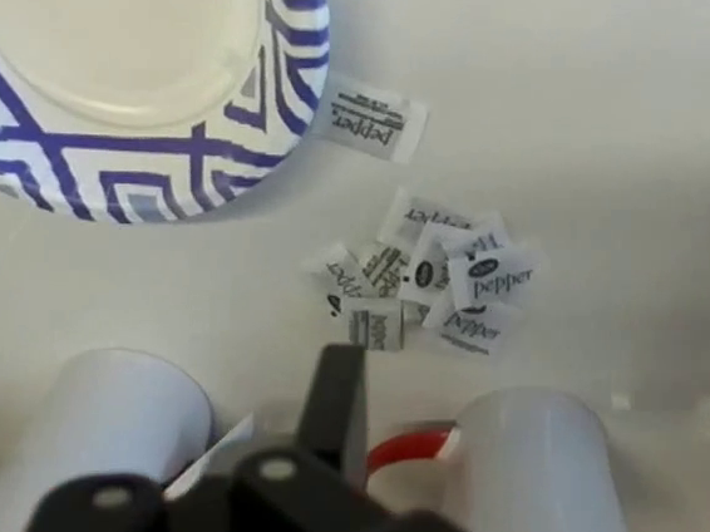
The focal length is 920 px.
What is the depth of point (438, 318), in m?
0.39
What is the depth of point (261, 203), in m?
0.36
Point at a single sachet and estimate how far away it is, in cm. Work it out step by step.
Position in the image: (376, 118)
Opposite edges: (359, 151), (381, 90)
Apparent size = √((381 − 359)² + (151 − 90)²) = 65 px
Real size ≈ 2.4 cm
Distance = focal length × real size / apparent size = 920 × 2.4 / 65 = 34.0 cm
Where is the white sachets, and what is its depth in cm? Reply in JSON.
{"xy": [442, 274], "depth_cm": 37.4}
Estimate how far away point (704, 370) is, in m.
0.40
